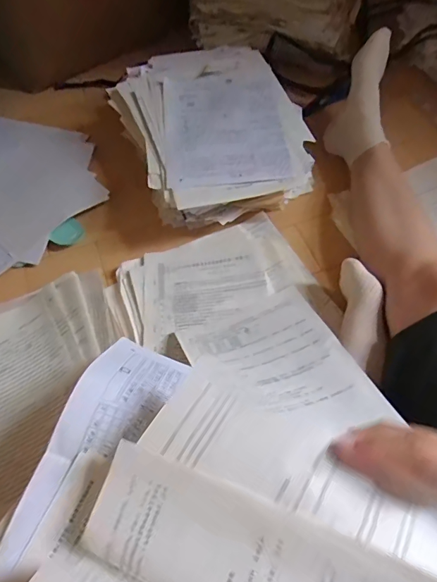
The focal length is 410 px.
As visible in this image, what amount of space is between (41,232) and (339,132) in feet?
1.808

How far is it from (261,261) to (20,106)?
68.1 centimetres

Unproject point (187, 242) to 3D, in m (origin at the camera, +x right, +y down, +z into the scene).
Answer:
(-0.051, -0.081, 0.684)

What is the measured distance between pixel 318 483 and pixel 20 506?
0.791 ft

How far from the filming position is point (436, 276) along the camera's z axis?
0.501 meters

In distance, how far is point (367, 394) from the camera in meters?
0.474

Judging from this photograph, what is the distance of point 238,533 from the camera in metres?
0.294

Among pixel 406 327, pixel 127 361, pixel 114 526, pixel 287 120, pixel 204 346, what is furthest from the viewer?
pixel 287 120

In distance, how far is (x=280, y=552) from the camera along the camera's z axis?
286 mm

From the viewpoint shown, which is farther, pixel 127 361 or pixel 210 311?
pixel 210 311

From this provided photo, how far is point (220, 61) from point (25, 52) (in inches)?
17.59

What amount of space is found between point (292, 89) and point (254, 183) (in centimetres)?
38.4

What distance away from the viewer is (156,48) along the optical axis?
0.918m

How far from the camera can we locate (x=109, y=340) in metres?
0.559

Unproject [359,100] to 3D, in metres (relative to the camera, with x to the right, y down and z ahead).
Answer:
(0.242, -0.328, 0.710)

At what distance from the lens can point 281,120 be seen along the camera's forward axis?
2.273 ft

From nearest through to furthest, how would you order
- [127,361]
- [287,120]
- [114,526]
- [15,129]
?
[114,526] → [127,361] → [287,120] → [15,129]

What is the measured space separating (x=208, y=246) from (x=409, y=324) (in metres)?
0.316

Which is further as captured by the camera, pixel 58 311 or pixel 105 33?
pixel 105 33

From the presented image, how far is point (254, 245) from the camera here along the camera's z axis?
65.8cm

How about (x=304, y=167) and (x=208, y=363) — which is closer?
(x=208, y=363)

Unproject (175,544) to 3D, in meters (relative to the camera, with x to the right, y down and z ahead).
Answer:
(-0.031, 0.183, 0.297)

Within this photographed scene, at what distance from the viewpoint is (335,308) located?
0.599 metres
